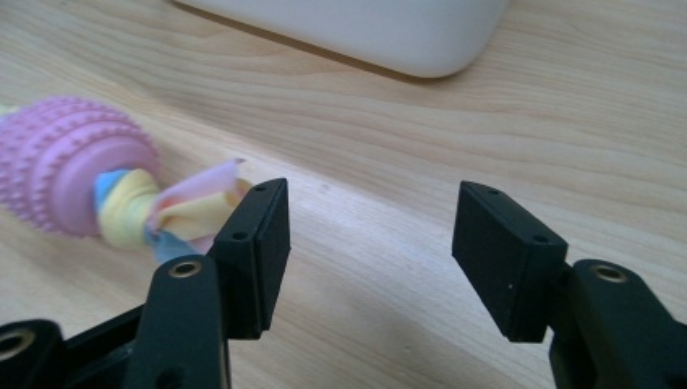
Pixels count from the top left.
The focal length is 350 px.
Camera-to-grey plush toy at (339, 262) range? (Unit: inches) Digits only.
not found

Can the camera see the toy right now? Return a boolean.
true

